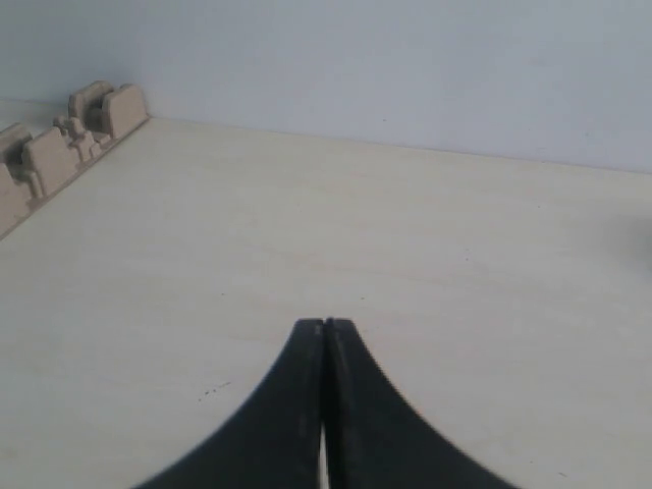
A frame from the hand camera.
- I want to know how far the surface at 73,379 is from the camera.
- 33.9 centimeters.
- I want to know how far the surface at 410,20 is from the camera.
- 60.4 centimeters.
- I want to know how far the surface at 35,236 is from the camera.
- 47.1 centimeters.
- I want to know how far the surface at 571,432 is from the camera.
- 32.4 centimeters.
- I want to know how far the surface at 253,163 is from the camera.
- 62.4 centimeters.
